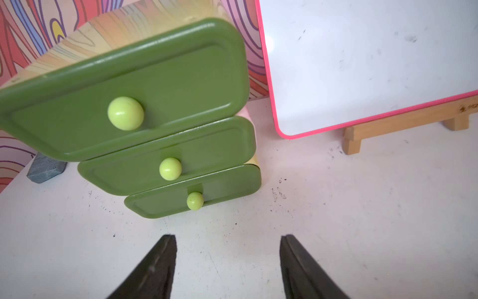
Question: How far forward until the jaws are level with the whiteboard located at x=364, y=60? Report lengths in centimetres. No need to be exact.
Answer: 19 cm.

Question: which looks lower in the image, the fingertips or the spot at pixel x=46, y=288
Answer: The spot at pixel x=46, y=288.

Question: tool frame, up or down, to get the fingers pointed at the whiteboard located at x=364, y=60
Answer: Up.

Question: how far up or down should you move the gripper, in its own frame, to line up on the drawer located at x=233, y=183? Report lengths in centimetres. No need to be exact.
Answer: Down: 6 cm.

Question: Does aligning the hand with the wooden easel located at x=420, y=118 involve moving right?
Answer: Yes.

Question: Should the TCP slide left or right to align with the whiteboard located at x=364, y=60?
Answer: Right.

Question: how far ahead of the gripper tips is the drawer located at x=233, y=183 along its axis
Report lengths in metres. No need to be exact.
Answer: 0.13 m.

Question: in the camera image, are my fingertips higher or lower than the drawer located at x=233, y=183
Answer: Lower.

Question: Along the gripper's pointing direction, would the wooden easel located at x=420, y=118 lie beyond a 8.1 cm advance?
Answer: Yes.

